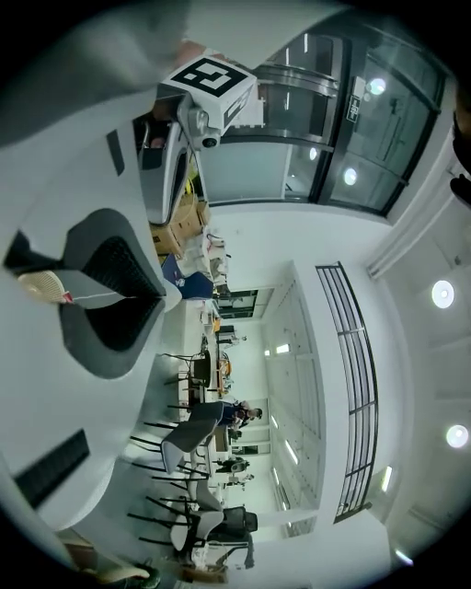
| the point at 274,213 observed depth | 2.0 meters |
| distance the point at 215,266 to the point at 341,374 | 2.9 meters |
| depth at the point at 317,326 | 2.3 meters |
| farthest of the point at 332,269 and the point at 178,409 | The point at 332,269 |
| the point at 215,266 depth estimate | 2.1 meters |
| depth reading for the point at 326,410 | 1.7 meters |
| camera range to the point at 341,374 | 1.9 meters |
